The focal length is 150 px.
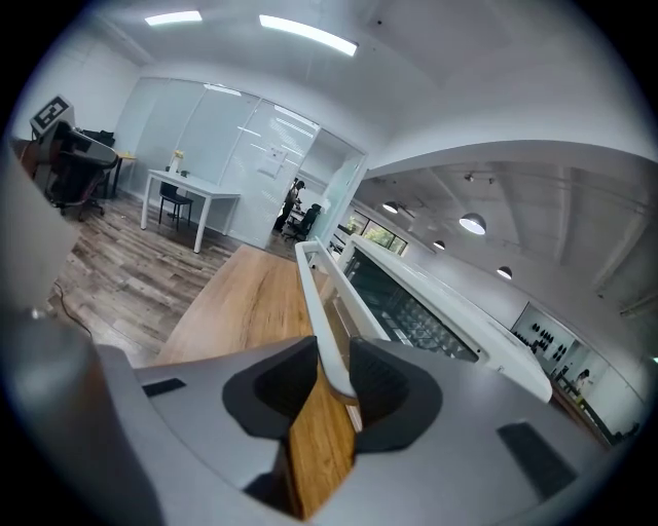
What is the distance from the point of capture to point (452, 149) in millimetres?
1009

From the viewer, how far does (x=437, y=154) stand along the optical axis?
1.212 meters

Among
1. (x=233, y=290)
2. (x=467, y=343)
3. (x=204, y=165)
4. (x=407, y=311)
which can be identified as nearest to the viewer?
(x=467, y=343)

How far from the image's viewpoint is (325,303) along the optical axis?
0.409 metres

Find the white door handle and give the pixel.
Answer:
(317,289)

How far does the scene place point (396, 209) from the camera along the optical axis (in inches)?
176.98

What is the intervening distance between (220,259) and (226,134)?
2.087m

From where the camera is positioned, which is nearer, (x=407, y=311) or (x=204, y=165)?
(x=407, y=311)

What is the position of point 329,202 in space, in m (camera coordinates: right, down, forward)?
(-0.077, -1.246, 3.207)

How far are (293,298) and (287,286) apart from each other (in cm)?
6.5

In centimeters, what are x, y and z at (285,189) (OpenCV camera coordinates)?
(-79.9, -119.7, 240.5)

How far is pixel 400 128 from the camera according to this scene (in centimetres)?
210.3

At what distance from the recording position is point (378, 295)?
1.502 feet

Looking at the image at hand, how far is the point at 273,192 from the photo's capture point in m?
2.381

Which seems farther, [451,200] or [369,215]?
[369,215]

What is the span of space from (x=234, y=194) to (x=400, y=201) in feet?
17.330

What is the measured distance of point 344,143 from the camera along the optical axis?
7.730ft

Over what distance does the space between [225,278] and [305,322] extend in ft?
0.876
